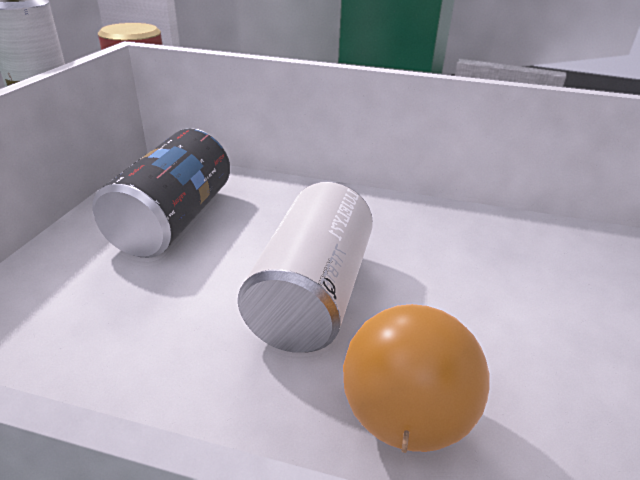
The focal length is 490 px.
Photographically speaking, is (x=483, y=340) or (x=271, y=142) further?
(x=271, y=142)

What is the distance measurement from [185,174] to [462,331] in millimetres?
258

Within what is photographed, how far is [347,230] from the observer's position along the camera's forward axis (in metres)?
0.334

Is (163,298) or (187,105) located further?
(187,105)

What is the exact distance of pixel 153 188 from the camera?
0.368 m

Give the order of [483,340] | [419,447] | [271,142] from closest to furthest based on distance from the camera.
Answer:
[419,447] < [483,340] < [271,142]

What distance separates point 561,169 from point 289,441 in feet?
1.132

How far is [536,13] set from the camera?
3.906 m

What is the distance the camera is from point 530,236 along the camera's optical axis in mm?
441

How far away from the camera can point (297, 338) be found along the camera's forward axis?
305 millimetres

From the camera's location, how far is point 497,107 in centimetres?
43.3

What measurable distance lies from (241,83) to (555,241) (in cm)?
32.9

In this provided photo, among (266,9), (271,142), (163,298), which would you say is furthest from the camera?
(266,9)

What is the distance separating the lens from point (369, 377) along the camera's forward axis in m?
0.234

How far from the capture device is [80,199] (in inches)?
18.22

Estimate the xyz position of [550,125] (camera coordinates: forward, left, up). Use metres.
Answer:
(0.430, -0.202, 0.100)

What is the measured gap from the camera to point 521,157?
451 mm

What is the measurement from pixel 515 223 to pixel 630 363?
0.169 metres

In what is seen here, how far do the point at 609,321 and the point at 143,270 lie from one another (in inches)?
13.73

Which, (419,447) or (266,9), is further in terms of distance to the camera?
(266,9)

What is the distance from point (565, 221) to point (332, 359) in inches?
11.21

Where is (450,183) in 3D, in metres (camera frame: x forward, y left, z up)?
(0.483, -0.128, 0.056)

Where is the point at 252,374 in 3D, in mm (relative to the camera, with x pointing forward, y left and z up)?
(303, 42, -83)
